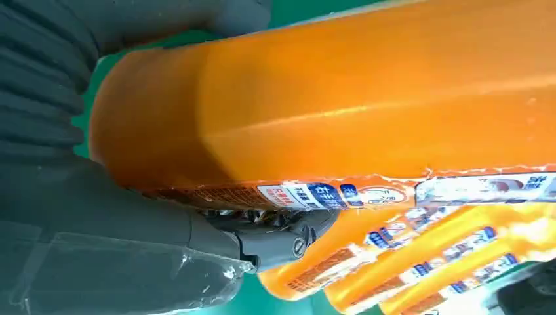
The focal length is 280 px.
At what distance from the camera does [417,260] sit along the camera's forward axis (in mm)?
276

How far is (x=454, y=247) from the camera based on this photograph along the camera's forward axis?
26.8 cm

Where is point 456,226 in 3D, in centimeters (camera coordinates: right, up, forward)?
(16.6, -6.2, 26.2)

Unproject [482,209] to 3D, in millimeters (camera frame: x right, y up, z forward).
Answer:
(186, -46, 256)

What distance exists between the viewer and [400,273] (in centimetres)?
28.3

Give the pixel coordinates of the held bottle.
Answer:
(341, 98)

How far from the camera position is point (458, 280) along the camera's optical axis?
0.352 m

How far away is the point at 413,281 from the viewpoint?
0.951 feet

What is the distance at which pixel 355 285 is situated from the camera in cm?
29.4

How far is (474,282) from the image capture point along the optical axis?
13.95 inches

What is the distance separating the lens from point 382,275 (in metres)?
0.286
